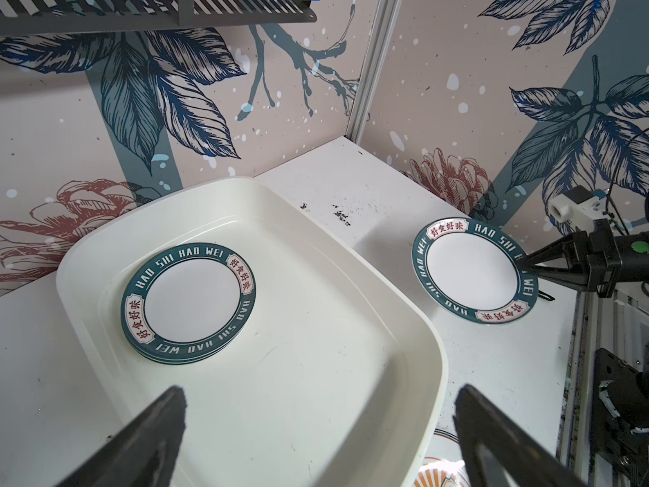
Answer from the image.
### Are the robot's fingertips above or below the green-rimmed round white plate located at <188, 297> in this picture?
below

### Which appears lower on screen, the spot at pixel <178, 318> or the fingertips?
the fingertips

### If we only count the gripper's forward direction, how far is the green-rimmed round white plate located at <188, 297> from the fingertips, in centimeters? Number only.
27.1

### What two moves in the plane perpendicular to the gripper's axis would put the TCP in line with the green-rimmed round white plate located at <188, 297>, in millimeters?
left by 195, then down by 171

